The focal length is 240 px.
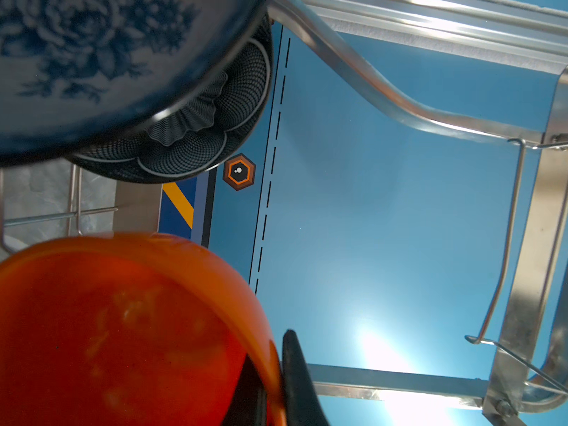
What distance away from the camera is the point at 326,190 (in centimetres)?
34.2

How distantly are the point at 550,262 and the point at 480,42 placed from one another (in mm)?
286

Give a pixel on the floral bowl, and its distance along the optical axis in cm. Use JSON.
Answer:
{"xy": [72, 56], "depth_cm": 6.7}

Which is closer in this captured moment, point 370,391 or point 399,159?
point 370,391

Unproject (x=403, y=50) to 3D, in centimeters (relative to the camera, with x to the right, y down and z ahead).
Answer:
(16.0, -20.3, 32.3)

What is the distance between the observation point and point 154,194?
16.2cm

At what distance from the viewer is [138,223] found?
16.4cm

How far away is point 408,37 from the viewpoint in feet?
1.034

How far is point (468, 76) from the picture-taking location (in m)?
0.333

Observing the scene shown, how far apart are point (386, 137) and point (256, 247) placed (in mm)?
234

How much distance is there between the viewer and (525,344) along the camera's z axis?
0.181 m

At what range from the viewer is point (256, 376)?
0.231 feet

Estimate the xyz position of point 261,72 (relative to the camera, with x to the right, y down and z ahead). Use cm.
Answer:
(-1.2, -6.7, 12.1)

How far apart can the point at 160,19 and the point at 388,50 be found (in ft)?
1.123

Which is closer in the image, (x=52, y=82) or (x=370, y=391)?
(x=52, y=82)

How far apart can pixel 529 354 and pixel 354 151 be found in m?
0.248

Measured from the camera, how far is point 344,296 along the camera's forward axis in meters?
0.366

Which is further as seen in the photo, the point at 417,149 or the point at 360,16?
the point at 417,149

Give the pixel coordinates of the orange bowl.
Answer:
[107,331]
